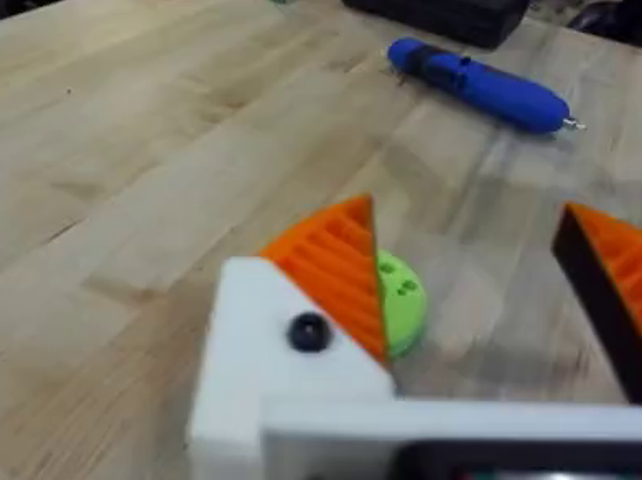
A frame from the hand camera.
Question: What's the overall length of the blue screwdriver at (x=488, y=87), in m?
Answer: 0.224 meters

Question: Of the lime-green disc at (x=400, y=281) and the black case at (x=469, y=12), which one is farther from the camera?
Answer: the black case

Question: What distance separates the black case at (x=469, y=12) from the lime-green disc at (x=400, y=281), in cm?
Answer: 49.2 centimeters

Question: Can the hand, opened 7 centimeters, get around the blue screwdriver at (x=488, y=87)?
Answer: yep

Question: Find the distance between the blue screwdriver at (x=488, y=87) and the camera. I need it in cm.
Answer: 60.2 centimeters

